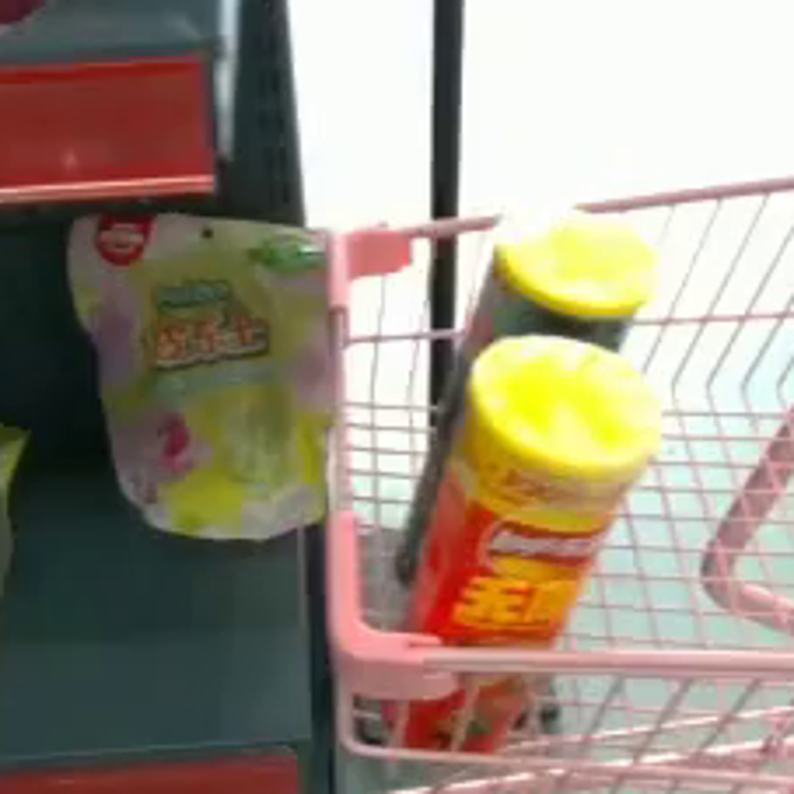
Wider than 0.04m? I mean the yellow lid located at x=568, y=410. yes
